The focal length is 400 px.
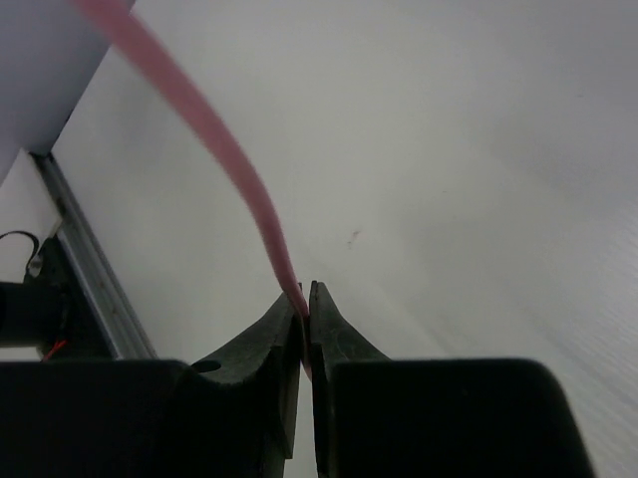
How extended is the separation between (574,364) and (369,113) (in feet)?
0.604

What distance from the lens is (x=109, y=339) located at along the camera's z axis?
1.177ft

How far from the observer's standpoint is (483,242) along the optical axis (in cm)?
20.7

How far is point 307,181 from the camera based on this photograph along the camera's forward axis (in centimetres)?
27.7

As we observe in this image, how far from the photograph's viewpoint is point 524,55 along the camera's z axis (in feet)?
0.699

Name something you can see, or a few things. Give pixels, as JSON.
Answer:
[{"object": "cable", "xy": [214, 139]}]

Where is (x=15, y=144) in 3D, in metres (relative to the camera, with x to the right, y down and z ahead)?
(-0.427, -0.136, 0.544)

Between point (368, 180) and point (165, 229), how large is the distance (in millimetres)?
201

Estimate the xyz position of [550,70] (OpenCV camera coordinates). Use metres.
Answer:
(0.121, -0.090, 0.205)

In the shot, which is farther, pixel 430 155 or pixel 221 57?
pixel 221 57

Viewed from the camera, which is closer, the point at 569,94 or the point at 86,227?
the point at 569,94

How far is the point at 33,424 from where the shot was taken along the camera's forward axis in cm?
3.0

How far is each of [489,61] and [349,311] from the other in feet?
0.547

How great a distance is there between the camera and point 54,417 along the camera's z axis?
3.1 centimetres

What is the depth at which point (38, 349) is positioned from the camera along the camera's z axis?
410 mm

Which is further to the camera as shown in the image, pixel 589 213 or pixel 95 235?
pixel 95 235

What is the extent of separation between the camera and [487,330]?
19.8 centimetres

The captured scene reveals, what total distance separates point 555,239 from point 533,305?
0.110ft
